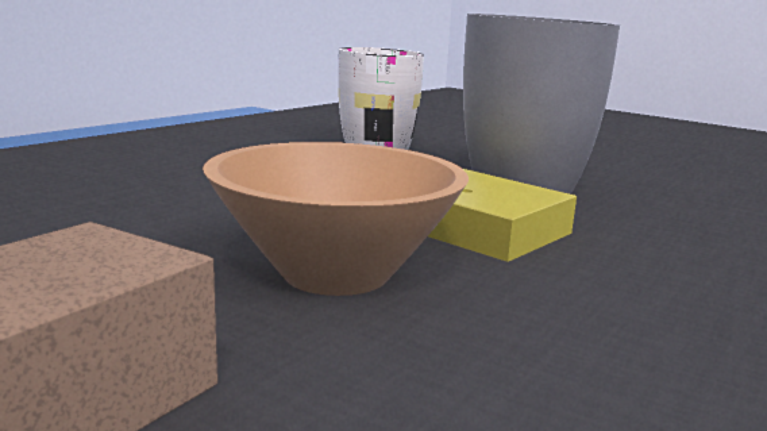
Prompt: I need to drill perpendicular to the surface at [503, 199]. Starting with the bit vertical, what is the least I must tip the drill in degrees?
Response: 0

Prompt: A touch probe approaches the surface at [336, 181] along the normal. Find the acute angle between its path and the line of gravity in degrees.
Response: 57

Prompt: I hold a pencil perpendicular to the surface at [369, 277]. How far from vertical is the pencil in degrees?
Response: 54

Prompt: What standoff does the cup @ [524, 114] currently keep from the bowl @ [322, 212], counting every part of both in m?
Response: 0.09

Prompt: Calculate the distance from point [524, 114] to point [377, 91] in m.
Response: 0.13

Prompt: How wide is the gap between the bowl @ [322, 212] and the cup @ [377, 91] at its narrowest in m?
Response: 0.17

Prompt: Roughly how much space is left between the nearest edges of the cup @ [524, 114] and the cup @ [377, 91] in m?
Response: 0.06

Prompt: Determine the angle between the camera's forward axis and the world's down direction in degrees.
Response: 73

